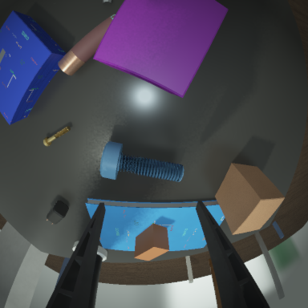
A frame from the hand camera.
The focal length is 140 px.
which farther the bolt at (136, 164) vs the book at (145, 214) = book
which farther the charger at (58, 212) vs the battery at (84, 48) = charger
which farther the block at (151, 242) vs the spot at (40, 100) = block at (151, 242)
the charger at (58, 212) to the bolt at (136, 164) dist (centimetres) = 16.1
